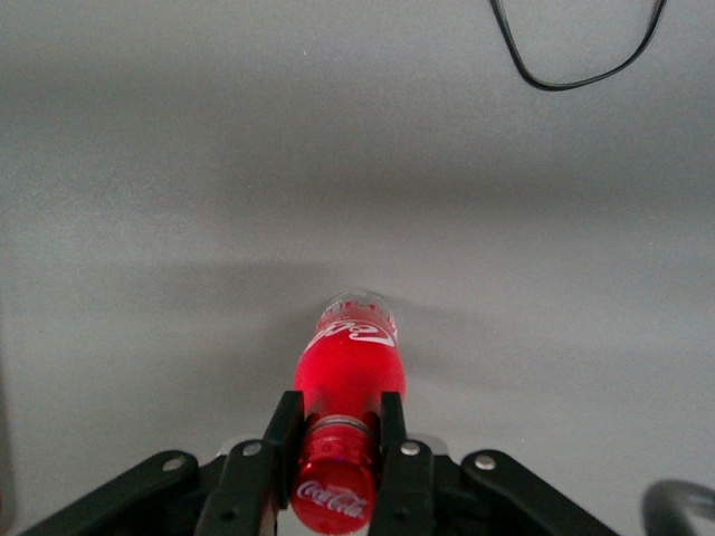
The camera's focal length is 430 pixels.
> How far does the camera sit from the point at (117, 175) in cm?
about 28.8cm
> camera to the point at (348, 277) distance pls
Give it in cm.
about 29.6cm
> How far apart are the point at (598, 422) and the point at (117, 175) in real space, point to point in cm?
about 37.8cm
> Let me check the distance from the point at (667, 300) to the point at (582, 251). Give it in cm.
about 7.1cm
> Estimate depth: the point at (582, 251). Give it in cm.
about 29.4cm
